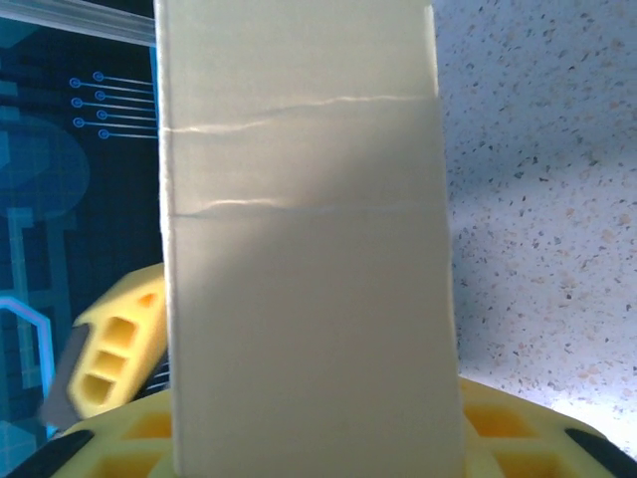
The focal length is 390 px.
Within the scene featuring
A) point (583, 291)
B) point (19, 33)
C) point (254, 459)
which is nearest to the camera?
point (254, 459)

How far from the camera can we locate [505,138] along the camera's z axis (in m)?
0.19

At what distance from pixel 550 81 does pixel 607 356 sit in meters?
0.12

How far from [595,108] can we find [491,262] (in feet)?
0.27

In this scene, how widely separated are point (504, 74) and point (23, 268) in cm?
74.4

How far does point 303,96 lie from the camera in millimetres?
57

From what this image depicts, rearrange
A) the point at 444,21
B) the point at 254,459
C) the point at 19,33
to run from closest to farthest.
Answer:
the point at 254,459 < the point at 444,21 < the point at 19,33

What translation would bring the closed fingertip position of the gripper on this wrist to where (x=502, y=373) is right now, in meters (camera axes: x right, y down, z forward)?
(0.094, 0.034, 0.110)

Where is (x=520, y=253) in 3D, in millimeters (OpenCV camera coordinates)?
(99, 5, 191)

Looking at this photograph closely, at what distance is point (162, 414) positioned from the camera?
7.1 cm

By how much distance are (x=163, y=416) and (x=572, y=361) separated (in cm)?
17.8

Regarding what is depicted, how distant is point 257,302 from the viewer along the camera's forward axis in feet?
0.18

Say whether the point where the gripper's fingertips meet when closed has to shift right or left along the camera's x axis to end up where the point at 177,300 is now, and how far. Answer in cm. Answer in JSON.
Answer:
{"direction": "left", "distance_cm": 2.2}

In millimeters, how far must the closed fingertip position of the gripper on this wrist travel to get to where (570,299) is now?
138

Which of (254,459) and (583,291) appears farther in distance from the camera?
(583,291)

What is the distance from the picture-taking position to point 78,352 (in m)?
0.14

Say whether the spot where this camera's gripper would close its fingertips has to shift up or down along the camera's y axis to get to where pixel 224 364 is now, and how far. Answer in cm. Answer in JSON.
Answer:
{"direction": "up", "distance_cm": 1.8}

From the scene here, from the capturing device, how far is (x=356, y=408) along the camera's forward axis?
5.4cm

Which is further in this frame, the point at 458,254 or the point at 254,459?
the point at 458,254

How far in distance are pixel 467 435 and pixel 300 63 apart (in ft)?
0.21

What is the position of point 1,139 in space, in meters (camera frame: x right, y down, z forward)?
(-0.526, -0.170, 0.637)

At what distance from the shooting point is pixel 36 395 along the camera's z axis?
0.63m

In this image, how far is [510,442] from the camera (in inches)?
2.31

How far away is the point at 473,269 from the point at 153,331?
0.532 ft

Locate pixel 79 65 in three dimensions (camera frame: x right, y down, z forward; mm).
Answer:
(-445, -328, 712)

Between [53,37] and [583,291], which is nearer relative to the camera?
[583,291]

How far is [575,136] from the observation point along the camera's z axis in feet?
0.55
